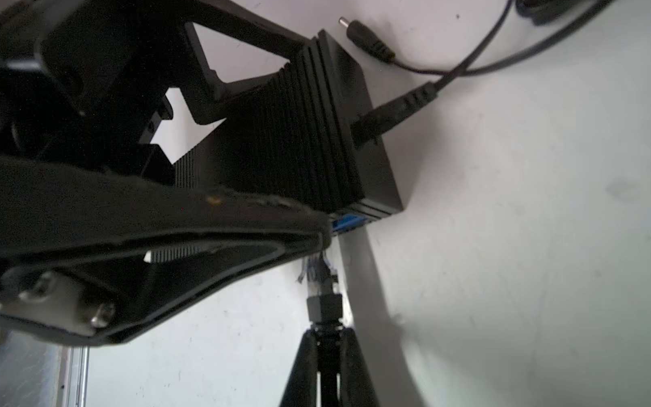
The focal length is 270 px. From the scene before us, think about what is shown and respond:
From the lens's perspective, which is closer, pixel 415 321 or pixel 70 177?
pixel 70 177

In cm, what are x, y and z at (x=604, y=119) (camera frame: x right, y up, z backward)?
(7.3, 2.1, -6.9)

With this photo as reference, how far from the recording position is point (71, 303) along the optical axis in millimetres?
73

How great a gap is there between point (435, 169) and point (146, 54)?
0.126 meters

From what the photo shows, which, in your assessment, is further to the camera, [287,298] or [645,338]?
[287,298]

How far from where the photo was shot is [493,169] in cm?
8.4

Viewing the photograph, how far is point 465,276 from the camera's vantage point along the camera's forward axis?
8.5 cm

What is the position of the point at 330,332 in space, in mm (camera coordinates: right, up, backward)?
(2, -39, -92)

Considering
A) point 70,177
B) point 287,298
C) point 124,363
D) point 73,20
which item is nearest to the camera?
point 70,177

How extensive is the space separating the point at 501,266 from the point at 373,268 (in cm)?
4.2

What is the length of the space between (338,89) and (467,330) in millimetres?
82

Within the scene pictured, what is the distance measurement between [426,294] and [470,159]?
4.4cm

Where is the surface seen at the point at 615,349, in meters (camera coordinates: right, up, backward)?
(0.068, -0.032, -0.065)

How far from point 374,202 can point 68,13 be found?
4.14 inches

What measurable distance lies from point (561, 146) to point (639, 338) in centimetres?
4.6

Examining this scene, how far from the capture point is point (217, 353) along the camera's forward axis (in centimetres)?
15.3

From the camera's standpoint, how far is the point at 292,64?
10.7 cm

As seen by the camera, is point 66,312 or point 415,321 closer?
point 66,312

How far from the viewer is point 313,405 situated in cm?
6.8

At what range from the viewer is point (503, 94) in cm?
8.4

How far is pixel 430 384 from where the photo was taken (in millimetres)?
88

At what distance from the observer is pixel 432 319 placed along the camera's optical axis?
0.090 meters

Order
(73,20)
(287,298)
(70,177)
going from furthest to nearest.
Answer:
(287,298) > (73,20) > (70,177)
